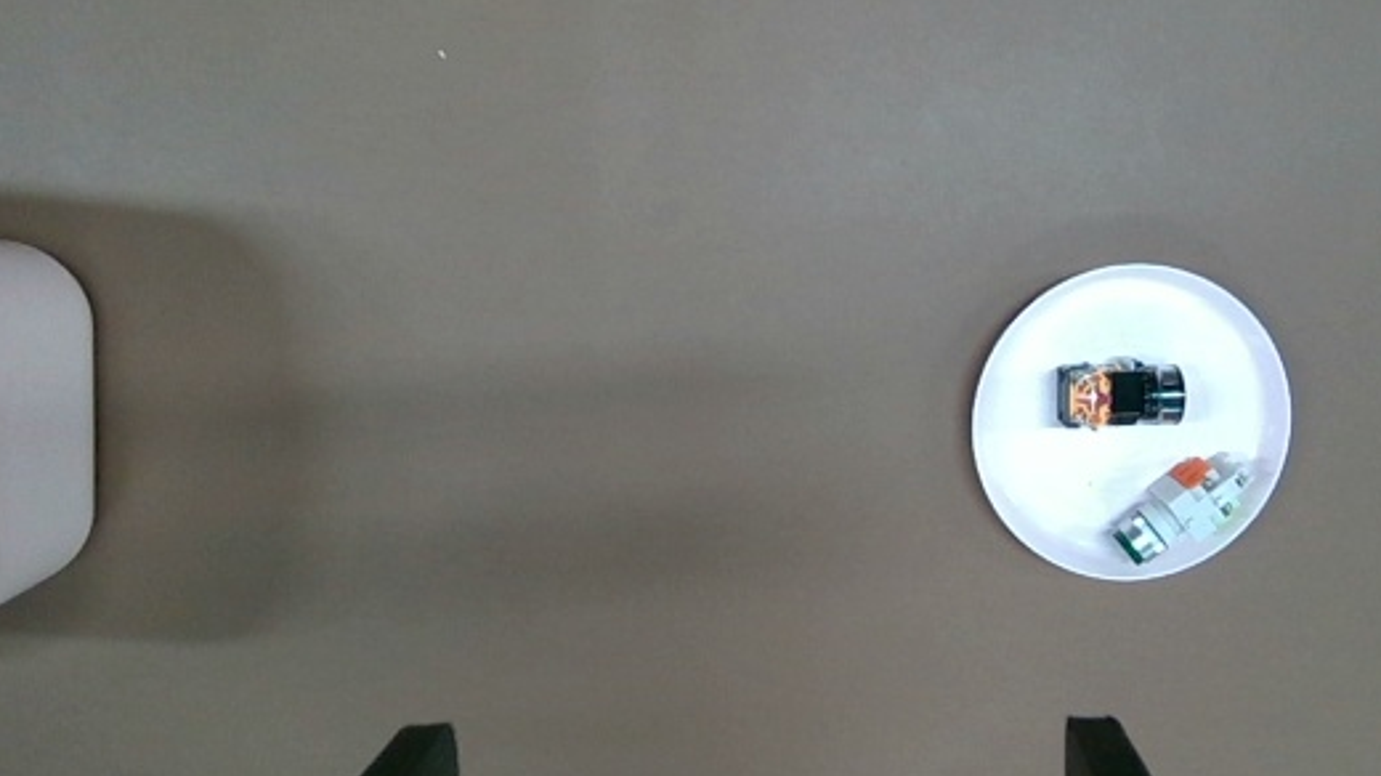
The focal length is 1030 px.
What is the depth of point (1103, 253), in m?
0.59
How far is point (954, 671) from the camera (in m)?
0.62
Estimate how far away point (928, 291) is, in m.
0.59
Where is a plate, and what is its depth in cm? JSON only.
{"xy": [1055, 482], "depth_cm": 60.7}
